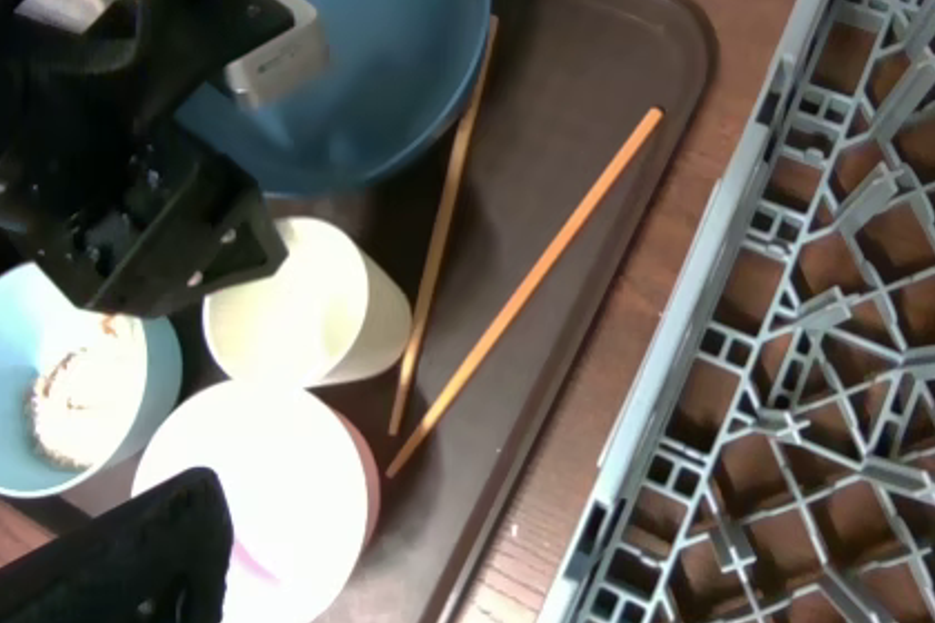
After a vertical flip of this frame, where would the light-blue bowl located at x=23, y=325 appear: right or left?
left
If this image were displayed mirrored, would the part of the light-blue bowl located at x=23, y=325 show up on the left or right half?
right
